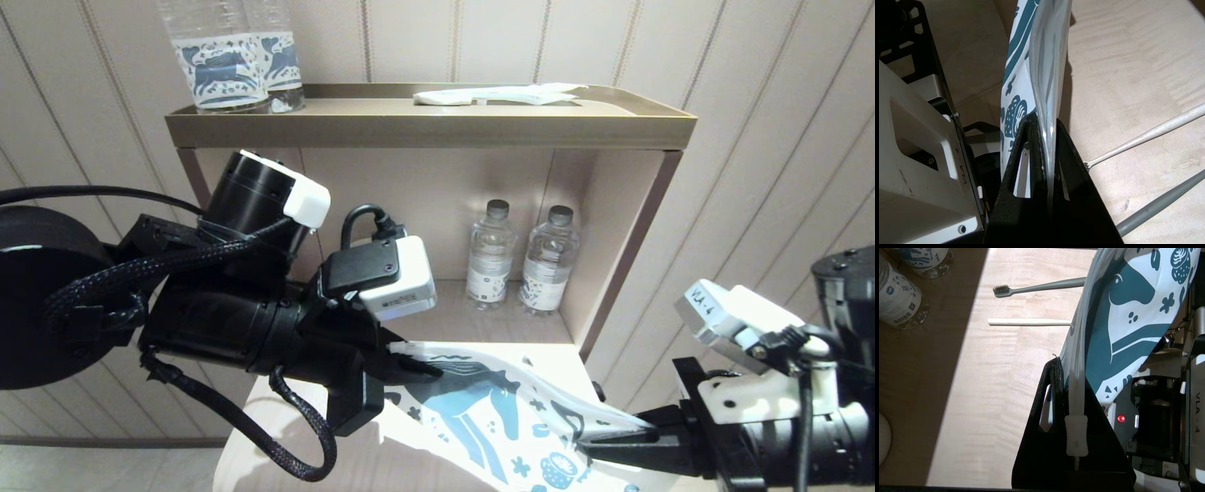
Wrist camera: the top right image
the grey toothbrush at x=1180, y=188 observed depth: 24 cm
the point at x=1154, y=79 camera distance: 29 cm
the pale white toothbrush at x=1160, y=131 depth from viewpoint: 26 cm
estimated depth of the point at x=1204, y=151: 26 cm
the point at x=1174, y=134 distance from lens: 27 cm
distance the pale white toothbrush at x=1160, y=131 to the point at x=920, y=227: 29 cm
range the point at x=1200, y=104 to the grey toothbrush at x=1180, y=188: 9 cm
